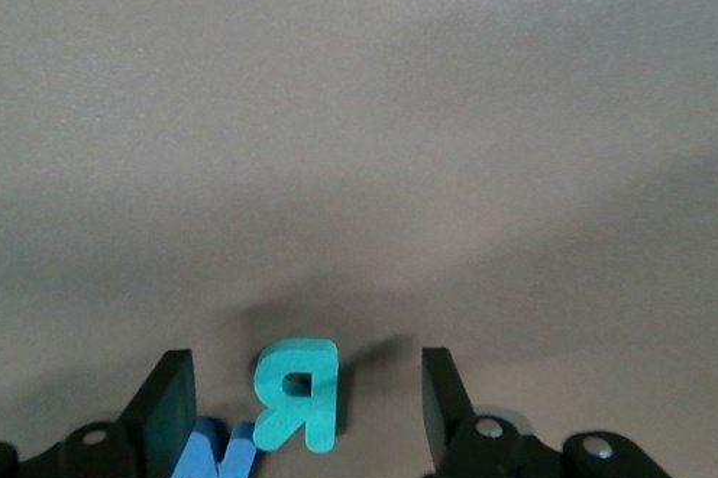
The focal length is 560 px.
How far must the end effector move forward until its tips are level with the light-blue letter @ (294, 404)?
roughly 0.5 cm

